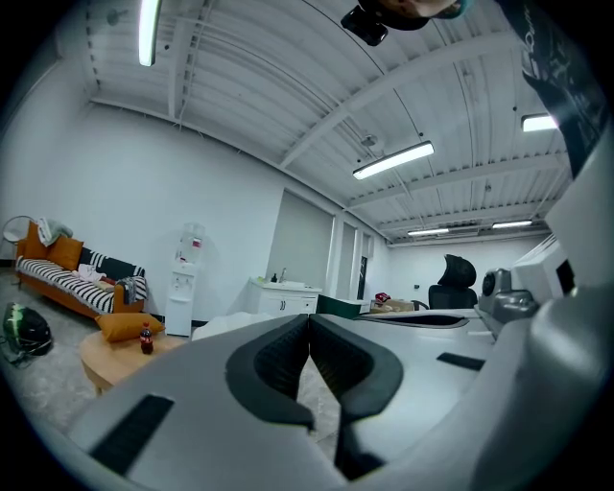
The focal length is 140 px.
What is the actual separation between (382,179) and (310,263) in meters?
2.128

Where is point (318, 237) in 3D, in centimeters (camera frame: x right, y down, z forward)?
(27.0, -17.8, 309.4)

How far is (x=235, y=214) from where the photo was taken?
194.1cm

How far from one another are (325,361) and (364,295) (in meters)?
4.740

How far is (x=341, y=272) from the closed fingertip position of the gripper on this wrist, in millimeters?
3578

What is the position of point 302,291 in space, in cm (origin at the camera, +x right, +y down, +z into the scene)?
(-5.2, 64.2, 199.1)

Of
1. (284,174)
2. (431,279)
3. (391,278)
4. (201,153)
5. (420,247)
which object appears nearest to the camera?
(201,153)

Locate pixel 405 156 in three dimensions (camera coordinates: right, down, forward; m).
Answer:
(1.209, -1.089, 1.409)

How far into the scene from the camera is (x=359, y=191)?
2915 mm

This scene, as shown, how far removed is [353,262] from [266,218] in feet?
8.820

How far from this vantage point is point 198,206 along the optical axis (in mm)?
1621

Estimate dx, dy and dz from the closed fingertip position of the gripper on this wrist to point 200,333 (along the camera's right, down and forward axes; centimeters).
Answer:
(-93.5, 71.4, 87.5)

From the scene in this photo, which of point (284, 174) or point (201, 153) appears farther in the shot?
point (284, 174)

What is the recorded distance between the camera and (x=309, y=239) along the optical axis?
2909mm

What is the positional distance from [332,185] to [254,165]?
62.41 inches

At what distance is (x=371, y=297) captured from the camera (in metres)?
4.181

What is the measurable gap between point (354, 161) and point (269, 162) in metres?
1.404

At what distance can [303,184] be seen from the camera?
278.2 centimetres

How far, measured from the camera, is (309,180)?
261.3cm

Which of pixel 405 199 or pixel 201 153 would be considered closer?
pixel 201 153

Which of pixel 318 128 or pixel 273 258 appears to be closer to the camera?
pixel 318 128

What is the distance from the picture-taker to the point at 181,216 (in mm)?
1489

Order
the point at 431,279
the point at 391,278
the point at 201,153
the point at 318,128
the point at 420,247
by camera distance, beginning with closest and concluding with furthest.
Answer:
the point at 318,128 < the point at 201,153 < the point at 431,279 < the point at 420,247 < the point at 391,278

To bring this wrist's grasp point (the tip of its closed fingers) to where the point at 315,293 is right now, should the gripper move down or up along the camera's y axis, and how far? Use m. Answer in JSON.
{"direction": "down", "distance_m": 0.689}

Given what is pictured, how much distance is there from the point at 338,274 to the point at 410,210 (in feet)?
8.064

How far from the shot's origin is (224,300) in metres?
1.761

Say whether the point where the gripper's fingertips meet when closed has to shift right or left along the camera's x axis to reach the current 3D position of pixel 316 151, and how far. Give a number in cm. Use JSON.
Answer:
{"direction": "right", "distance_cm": 14.4}
